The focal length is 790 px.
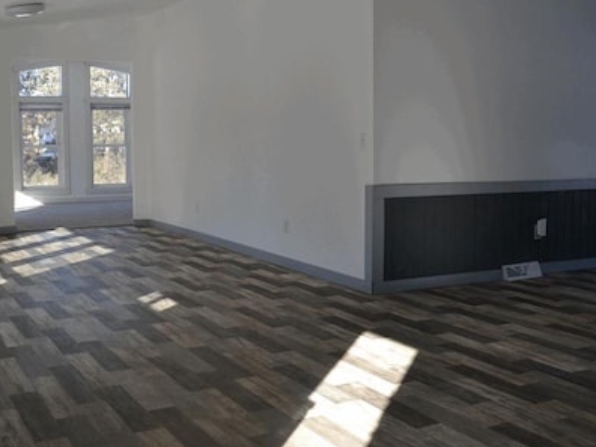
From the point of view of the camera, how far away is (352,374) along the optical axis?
3885mm

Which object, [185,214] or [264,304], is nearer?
[264,304]

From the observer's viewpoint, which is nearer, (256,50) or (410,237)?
(410,237)

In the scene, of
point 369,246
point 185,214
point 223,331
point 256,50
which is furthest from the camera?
point 185,214

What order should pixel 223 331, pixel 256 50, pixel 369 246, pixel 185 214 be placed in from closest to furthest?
pixel 223 331
pixel 369 246
pixel 256 50
pixel 185 214

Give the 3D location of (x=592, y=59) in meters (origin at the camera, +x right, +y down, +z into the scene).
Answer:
(2.50, -1.40, 6.78)

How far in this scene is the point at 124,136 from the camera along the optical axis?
1339 cm

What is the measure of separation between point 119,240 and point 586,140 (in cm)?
472

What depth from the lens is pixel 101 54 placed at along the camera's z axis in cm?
931

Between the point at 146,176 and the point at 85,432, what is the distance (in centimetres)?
679

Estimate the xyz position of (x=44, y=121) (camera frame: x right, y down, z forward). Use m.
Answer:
(-4.17, -1.68, 12.72)

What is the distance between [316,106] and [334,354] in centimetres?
253

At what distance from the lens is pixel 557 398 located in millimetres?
3617

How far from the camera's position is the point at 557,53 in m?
6.54

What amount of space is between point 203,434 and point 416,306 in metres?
2.56

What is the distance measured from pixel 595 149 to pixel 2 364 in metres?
5.21

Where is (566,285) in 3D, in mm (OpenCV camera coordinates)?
(2077, 474, 6237)

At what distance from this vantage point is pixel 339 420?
3.27 m

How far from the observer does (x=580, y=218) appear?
271 inches

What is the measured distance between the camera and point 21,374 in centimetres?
381

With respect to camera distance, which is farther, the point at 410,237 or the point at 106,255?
the point at 106,255

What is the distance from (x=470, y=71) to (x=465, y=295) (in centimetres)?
170

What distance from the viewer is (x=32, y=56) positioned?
8.79 m
